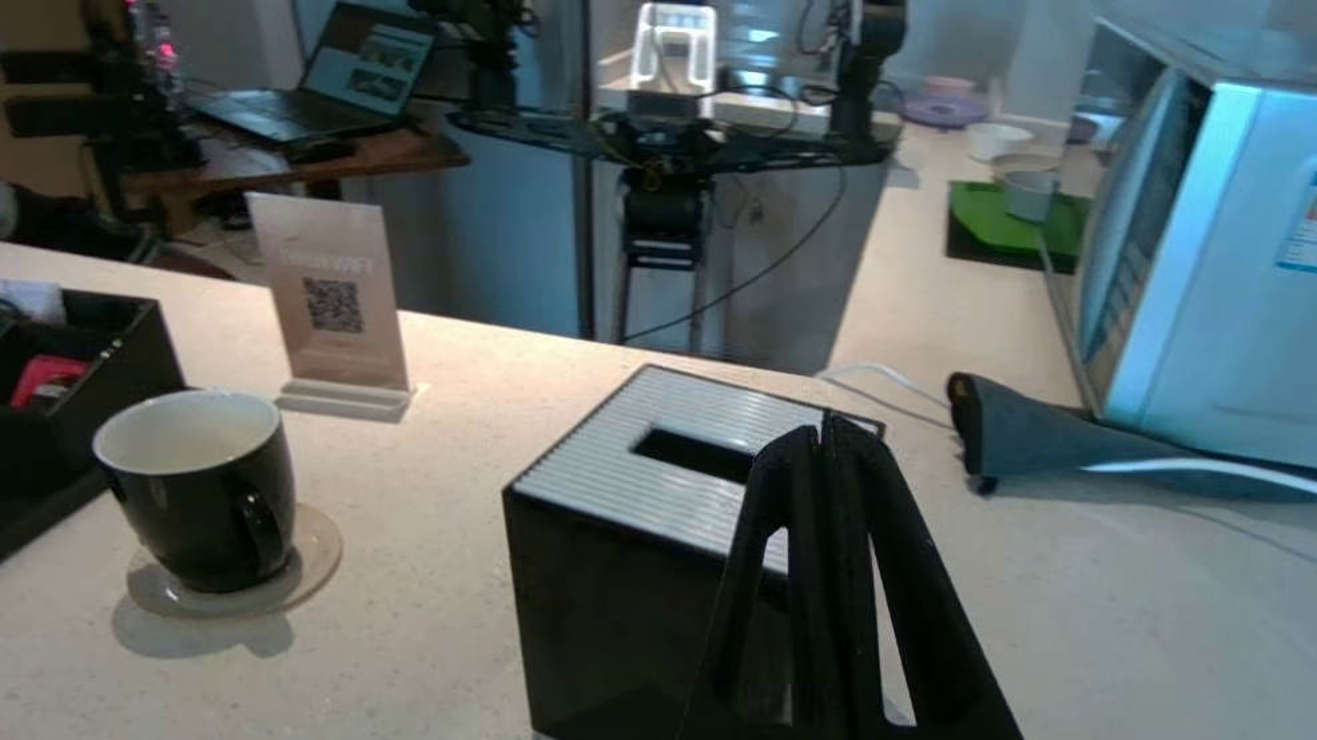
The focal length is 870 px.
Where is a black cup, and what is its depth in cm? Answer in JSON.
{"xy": [199, 488], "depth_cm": 44.8}
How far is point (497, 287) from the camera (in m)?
1.945
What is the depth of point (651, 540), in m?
0.333
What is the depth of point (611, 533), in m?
0.339
